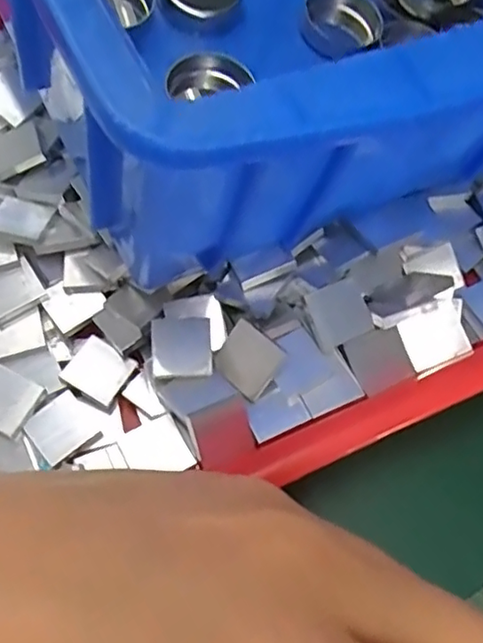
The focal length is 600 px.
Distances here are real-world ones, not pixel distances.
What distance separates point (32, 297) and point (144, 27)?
0.107 meters

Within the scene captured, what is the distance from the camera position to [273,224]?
186mm

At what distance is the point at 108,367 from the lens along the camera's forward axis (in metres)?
0.220

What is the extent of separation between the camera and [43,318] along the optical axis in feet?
0.749

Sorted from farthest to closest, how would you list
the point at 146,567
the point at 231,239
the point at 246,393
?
the point at 246,393, the point at 231,239, the point at 146,567

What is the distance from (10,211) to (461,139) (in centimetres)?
16.8

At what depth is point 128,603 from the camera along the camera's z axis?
90mm

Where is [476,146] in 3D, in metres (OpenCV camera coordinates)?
(0.082, -0.061, 0.215)

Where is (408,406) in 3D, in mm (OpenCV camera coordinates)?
(54, 27, 194)

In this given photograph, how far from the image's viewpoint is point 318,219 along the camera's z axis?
0.684ft

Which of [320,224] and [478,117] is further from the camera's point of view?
[320,224]

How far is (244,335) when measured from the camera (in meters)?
0.209

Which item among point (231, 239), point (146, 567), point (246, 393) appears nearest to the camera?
point (146, 567)

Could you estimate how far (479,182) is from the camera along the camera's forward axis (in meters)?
0.246

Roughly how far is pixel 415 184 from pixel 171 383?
11.5 centimetres

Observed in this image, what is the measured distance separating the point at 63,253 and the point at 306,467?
124mm

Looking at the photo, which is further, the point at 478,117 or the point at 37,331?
the point at 37,331

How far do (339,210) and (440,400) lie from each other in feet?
0.241

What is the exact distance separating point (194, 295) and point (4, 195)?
0.090 m

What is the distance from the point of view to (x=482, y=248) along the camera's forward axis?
0.783 ft

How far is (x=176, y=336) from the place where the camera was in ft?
0.700

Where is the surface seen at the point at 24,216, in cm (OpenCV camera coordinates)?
(-8.5, -4.1, 24.0)

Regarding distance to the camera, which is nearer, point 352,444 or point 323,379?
point 352,444
